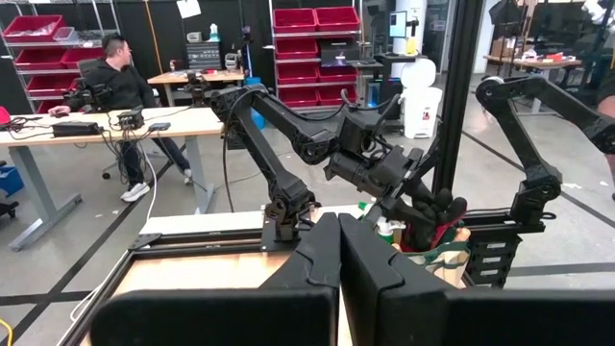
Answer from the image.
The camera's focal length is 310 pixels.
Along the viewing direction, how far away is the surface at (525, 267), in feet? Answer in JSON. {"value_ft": 6.1}
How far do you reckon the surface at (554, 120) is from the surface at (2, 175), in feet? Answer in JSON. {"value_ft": 21.5}
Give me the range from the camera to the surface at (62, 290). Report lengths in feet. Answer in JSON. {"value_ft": 5.9}
